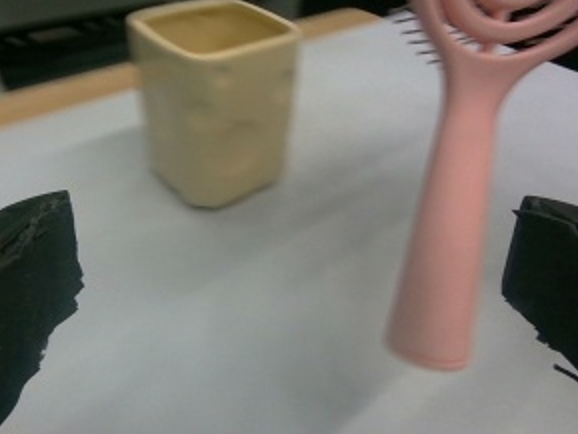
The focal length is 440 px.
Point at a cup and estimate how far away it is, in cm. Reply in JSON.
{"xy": [205, 137], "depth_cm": 25.0}
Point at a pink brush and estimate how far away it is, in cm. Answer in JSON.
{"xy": [525, 1], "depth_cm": 13.9}
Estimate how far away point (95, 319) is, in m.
0.231
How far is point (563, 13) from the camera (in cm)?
13.7
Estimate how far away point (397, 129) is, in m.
0.385
